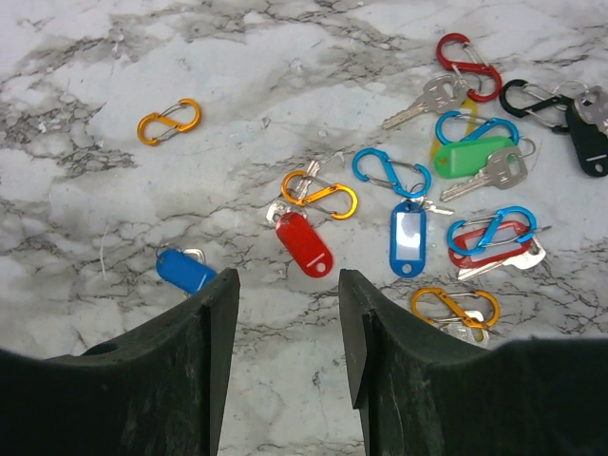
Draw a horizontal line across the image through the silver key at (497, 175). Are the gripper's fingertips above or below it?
below
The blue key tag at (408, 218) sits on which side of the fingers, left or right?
right
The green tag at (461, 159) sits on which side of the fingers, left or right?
right
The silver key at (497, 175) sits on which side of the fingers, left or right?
right
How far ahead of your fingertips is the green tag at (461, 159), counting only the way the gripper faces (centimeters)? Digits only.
9.6
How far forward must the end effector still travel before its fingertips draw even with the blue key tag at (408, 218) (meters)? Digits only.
0.075
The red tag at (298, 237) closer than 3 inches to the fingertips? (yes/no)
no
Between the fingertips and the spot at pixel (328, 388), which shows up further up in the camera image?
the fingertips
